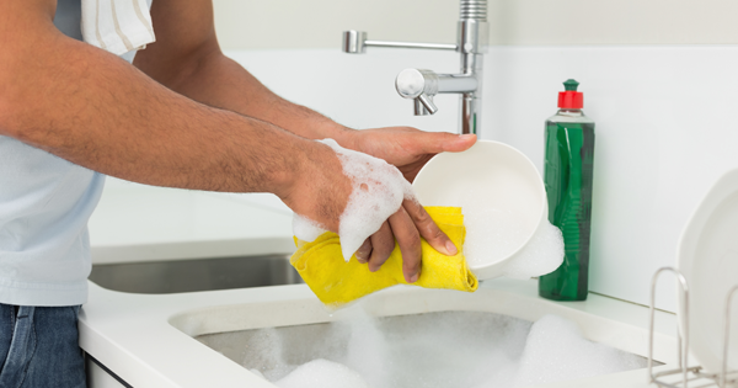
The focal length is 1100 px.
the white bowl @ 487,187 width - 13.1 centimeters
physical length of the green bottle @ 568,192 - 23.1 centimeters
